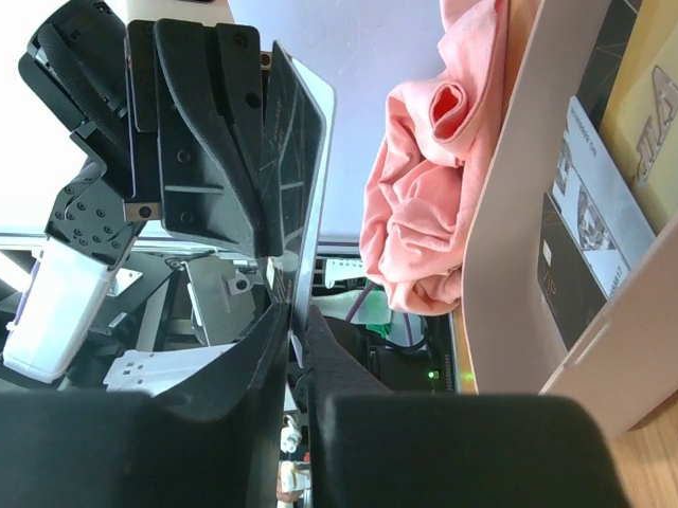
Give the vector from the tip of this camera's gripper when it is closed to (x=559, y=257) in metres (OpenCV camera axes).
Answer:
(0.107, -0.017, 0.048)

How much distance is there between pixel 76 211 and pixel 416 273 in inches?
10.03

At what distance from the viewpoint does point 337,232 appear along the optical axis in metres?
0.800

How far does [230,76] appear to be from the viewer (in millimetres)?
207

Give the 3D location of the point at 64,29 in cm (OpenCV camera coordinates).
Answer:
(-15.7, -12.8, 24.8)

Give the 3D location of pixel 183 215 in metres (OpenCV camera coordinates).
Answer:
(-0.076, -0.019, 0.219)

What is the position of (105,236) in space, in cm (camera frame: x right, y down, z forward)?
(-17.1, -1.3, 32.2)

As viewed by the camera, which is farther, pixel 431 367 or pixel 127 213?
pixel 431 367

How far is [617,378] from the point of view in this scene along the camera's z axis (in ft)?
0.439

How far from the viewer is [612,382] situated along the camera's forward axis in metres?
0.136

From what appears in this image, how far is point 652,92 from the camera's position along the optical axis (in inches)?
4.94

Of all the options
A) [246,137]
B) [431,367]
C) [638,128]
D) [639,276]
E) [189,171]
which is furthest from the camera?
[431,367]

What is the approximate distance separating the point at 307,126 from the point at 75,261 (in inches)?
11.76

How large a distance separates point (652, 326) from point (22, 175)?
0.845m

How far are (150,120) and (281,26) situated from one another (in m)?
0.302

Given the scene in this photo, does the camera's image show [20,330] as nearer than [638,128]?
No

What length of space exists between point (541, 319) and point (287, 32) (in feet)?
1.266

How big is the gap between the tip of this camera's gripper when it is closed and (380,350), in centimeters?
32.0

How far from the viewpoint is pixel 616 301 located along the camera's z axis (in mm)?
107

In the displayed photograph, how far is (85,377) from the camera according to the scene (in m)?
0.459

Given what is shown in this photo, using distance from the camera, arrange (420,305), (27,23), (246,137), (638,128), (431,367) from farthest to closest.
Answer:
(27,23), (431,367), (420,305), (246,137), (638,128)

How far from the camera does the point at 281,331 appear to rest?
12.2cm

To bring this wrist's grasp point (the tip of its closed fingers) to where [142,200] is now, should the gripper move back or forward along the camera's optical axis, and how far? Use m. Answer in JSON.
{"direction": "forward", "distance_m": 0.076}

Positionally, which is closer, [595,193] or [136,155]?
[595,193]

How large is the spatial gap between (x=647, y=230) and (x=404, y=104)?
1.105 feet

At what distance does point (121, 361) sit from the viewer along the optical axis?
47.4 centimetres

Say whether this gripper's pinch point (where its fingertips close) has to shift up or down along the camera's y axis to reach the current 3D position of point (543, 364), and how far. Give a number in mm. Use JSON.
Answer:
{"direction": "down", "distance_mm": 33}
